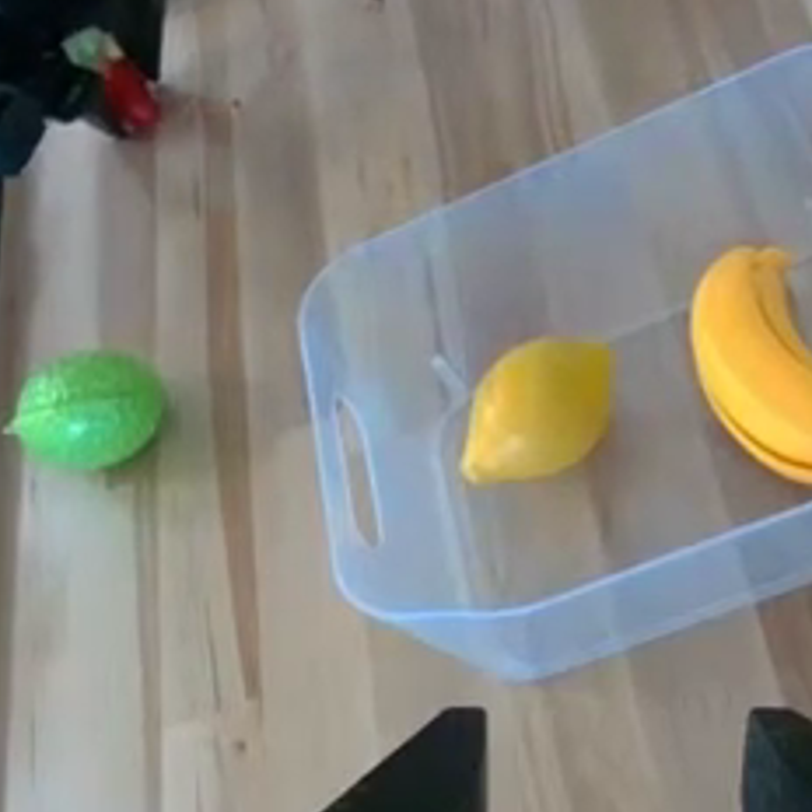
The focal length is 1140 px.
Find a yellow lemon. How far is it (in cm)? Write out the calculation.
Position in the image: (537, 411)
Endpoints: (470, 411), (610, 411)
Size in pixels = 610 - 470 = 140 px
Actual size ≈ 4.7 cm
Depth = focal length * actual size / size in pixels = 1140 * 4.7 / 140 = 38.3 cm
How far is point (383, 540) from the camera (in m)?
0.41
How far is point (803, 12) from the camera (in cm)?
45.4
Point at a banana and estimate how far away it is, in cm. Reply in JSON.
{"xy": [778, 365], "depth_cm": 34.1}
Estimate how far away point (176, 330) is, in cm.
49.9
